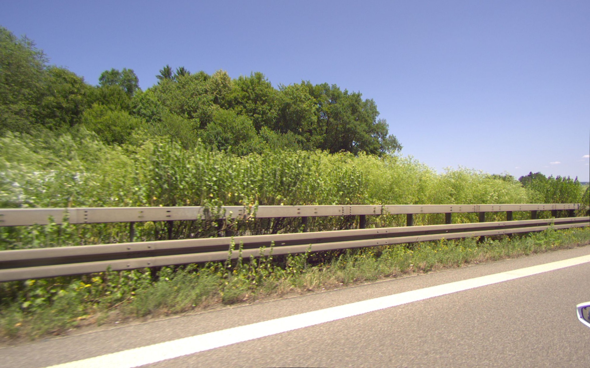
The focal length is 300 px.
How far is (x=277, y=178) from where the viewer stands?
5.04m

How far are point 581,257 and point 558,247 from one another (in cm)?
125

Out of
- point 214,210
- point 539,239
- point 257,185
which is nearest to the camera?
point 214,210

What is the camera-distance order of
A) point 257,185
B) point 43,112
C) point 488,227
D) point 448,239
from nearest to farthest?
point 257,185 → point 448,239 → point 488,227 → point 43,112

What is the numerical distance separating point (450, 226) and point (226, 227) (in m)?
4.88

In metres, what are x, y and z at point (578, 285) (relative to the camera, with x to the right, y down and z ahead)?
(4.42, 1.51, 4.75)

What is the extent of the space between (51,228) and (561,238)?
459 inches

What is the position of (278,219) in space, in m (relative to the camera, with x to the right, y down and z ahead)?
(-0.33, 0.55, 5.17)

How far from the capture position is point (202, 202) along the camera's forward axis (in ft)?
15.8

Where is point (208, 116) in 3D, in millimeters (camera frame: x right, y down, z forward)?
(-10816, -8138, 36697)

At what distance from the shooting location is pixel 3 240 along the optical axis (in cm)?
387

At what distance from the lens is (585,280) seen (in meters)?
5.12

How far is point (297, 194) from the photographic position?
205 inches

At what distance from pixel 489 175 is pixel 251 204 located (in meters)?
8.09

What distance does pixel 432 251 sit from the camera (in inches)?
231

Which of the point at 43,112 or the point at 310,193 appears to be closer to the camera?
the point at 310,193

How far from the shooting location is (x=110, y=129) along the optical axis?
98.9ft

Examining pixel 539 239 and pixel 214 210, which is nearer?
pixel 214 210

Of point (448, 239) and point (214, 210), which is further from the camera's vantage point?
point (448, 239)

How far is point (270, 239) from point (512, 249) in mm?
6091

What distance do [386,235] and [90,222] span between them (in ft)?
15.3

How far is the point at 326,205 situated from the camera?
5.26 metres

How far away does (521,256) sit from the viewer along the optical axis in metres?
6.80
